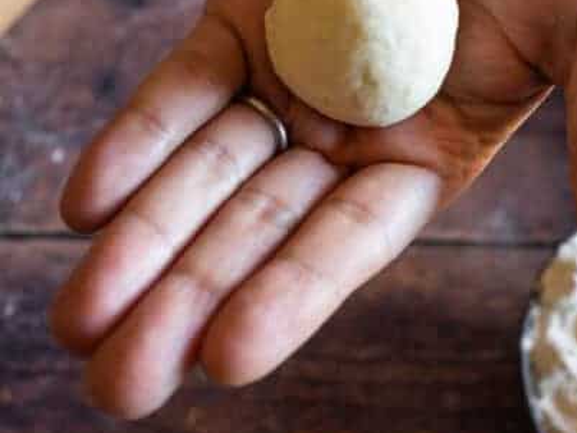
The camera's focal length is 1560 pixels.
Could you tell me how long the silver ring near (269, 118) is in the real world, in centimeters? About 1.7 cm, I think.
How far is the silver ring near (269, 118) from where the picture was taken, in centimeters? It's roughly 41.5 cm from the lens.
